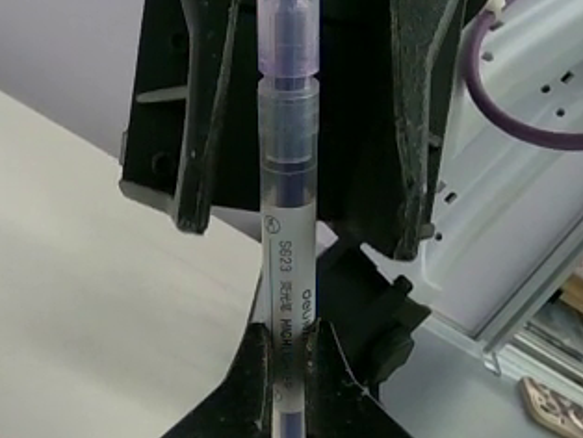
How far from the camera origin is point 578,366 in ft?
3.256

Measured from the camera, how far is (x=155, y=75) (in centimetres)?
18.2

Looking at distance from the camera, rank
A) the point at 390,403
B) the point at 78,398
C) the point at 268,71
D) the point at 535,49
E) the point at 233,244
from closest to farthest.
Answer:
the point at 268,71 < the point at 535,49 < the point at 78,398 < the point at 390,403 < the point at 233,244

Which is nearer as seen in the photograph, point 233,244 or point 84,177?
point 84,177

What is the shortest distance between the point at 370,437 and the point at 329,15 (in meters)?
0.123

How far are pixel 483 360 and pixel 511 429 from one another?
0.110 metres

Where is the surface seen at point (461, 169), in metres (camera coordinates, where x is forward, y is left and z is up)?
(0.467, -0.109, 0.031)

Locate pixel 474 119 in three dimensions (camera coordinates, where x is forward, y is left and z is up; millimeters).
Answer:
(394, -99, 53)

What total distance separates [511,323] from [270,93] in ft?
2.619

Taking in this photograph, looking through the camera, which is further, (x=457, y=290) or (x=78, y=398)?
(x=457, y=290)

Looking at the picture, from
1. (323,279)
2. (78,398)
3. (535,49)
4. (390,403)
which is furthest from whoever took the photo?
(390,403)

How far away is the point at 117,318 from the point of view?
1.794 feet

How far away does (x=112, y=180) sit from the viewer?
2.322 ft

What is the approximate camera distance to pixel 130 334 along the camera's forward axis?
541mm

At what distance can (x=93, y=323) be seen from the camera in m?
0.528

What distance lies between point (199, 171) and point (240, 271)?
1.907 feet

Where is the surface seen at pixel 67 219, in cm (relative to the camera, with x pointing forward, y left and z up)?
(61.6, 18.9, -0.1)

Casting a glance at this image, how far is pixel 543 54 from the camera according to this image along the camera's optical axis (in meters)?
0.375

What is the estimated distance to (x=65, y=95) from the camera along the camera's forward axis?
794 mm

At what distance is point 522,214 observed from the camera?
31.84 inches

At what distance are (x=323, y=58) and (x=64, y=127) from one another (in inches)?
26.63

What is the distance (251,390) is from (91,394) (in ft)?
1.304

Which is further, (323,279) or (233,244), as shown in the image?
(233,244)
